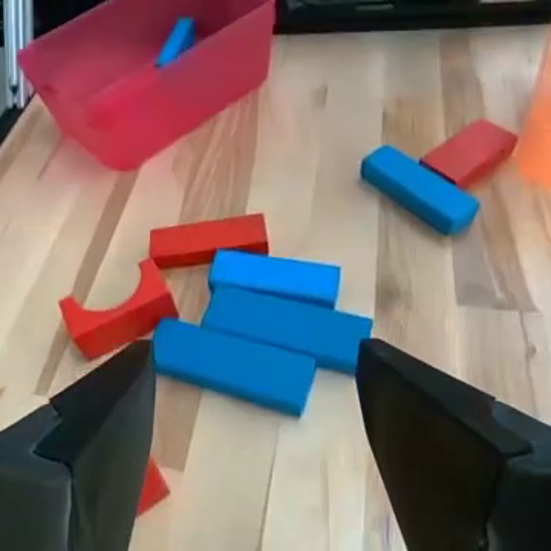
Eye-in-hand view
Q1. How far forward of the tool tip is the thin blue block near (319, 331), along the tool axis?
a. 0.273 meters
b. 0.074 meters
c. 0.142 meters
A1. c

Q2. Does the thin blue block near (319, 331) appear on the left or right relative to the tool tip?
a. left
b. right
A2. b

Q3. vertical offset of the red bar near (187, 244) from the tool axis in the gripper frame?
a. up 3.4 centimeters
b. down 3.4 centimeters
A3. b

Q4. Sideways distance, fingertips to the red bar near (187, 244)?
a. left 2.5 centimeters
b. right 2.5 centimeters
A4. a

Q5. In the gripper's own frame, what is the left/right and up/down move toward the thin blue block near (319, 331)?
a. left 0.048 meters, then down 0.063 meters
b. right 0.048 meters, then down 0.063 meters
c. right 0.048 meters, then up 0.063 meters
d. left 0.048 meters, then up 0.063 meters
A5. b

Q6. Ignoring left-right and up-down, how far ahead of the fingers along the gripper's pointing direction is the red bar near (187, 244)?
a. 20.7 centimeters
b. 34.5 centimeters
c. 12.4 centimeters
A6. a

